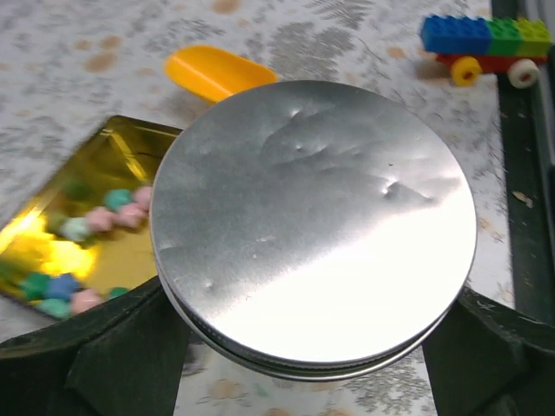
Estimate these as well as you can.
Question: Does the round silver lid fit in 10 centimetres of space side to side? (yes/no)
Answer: Yes

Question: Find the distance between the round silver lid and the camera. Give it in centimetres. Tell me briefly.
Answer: Around 9.3 centimetres.

